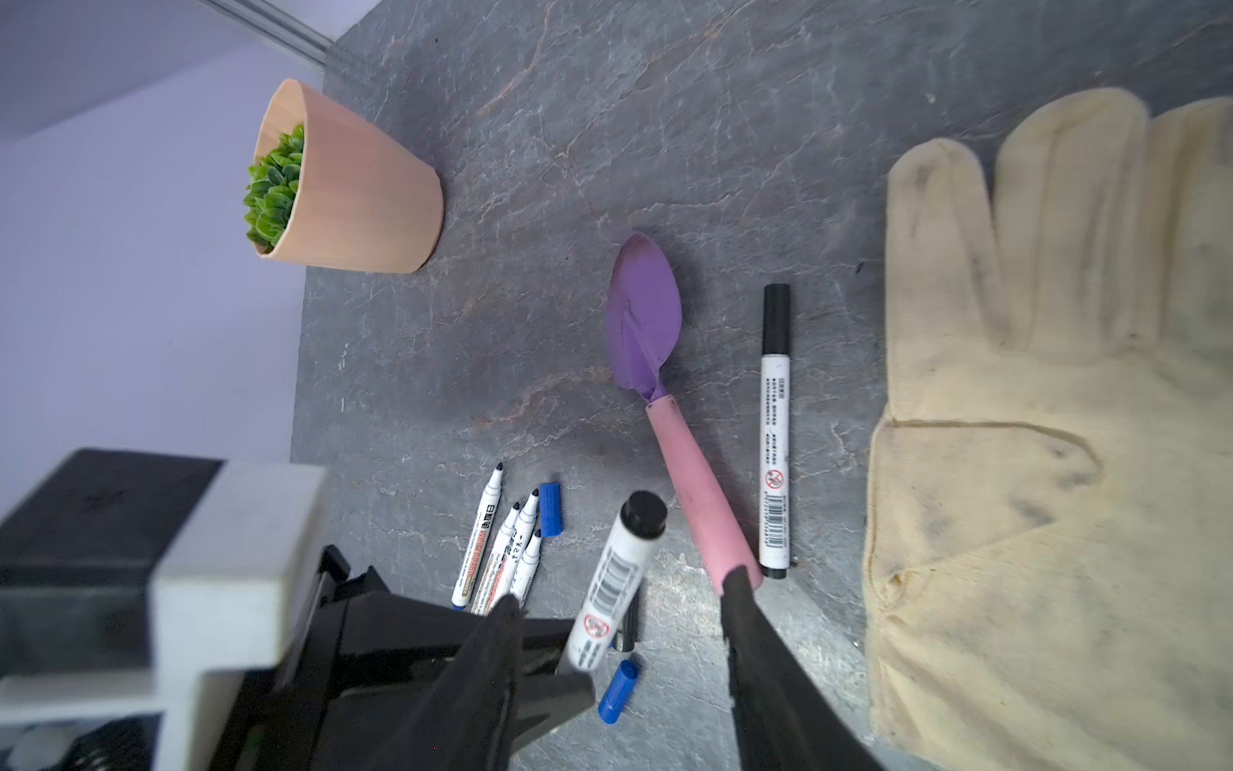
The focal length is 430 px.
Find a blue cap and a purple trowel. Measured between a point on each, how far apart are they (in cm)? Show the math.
Blue cap: at (623, 683), depth ≈ 26.0 cm
Purple trowel: at (644, 298), depth ≈ 24.7 cm
Gap in the image plane ≈ 21.5 cm
Depth gap = 26.0 - 24.7 = 1.3 cm
Total distance = sqrt(gap in the image plane^2 + depth gap^2) = sqrt(21.5^2 + 1.3^2) = 21.5 cm
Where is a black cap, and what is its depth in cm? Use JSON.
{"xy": [777, 295], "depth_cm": 21.8}
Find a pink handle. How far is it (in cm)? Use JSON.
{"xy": [721, 541], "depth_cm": 21.5}
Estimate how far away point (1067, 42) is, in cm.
17.0
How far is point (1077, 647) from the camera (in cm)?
15.5
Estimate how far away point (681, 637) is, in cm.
25.1
